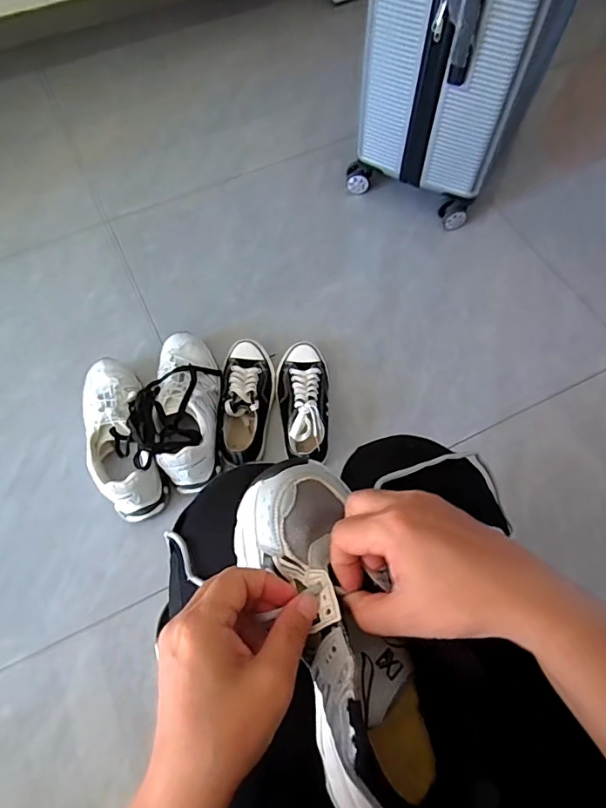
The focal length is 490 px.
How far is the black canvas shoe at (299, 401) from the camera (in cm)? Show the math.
Opposite edges: (302, 342), (302, 457)
Actual size across the view: about 19.8 cm
Size in pixels = 457 - 342 = 115 px
Distance from the camera = focal length * actual size / size in pixels = 490 * 19.8 / 115 = 84.4 cm
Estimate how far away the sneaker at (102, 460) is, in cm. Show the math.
Opposite edges: (97, 361), (140, 522)
Actual size across the view: about 26.8 cm
Size in pixels = sqrt((140 - 97)^2 + (522 - 361)^2) = 167 px
Distance from the camera = focal length * actual size / size in pixels = 490 * 26.8 / 167 = 78.6 cm
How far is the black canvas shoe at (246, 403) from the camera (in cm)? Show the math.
Opposite edges: (251, 340), (239, 466)
Actual size across the view: about 21.8 cm
Size in pixels = sqrt((251 - 239)^2 + (466 - 340)^2) = 127 px
Distance from the camera = focal length * actual size / size in pixels = 490 * 21.8 / 127 = 84.1 cm
